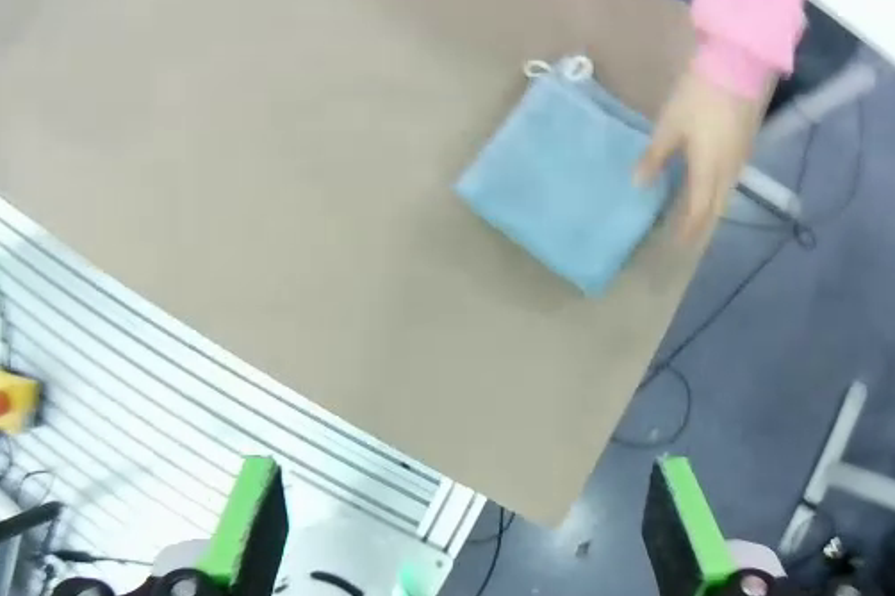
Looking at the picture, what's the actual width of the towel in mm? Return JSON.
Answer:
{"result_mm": 179}
